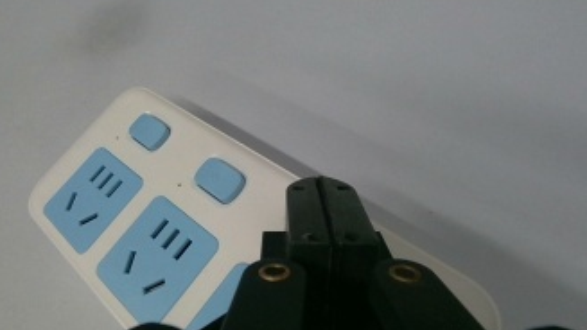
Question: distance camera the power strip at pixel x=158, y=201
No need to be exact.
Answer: 135 millimetres

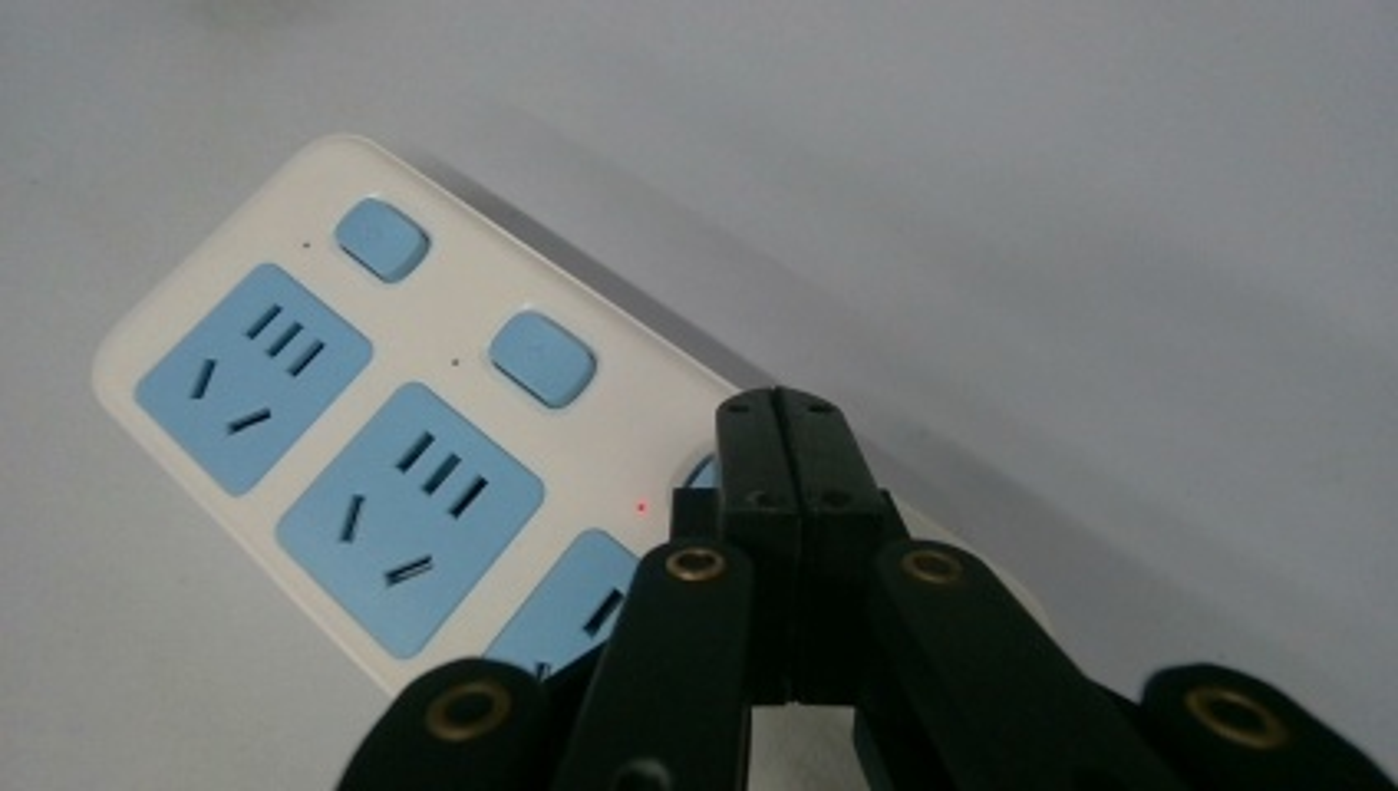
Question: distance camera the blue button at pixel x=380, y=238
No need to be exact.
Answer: 132 millimetres

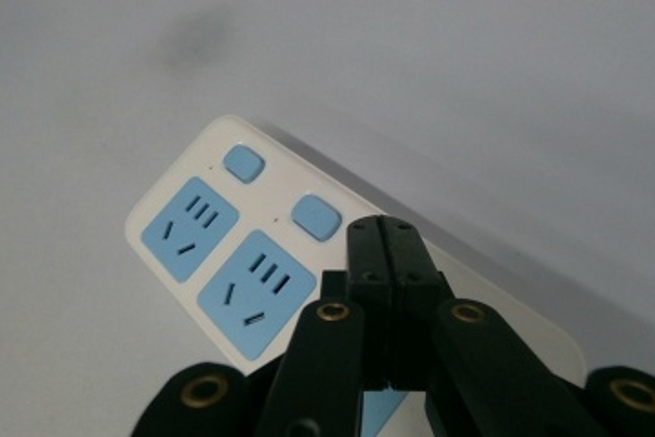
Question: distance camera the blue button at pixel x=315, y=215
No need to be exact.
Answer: 137 millimetres

